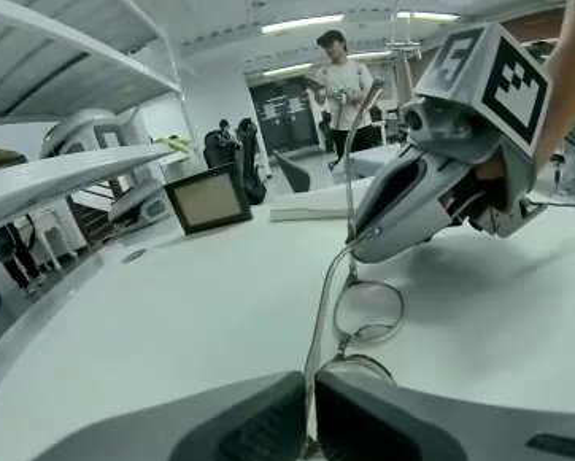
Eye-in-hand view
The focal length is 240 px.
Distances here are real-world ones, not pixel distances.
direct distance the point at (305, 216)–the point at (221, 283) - 17.3 cm
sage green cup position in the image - not in view
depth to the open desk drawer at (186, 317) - not found
